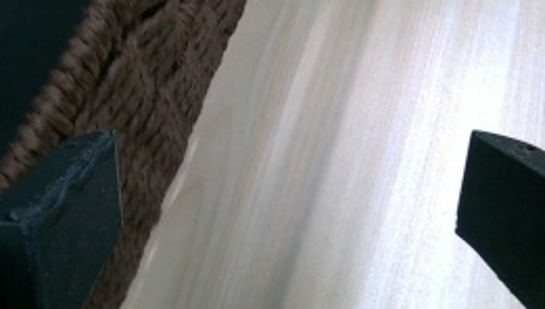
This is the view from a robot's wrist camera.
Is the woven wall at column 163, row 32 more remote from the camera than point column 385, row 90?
no
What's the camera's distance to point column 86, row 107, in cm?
11.3 cm
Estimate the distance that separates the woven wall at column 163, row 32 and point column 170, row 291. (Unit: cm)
11.8 cm
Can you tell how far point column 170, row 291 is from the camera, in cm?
20.4 cm
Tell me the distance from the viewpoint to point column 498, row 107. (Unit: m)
0.227 m
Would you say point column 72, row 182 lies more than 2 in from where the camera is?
yes
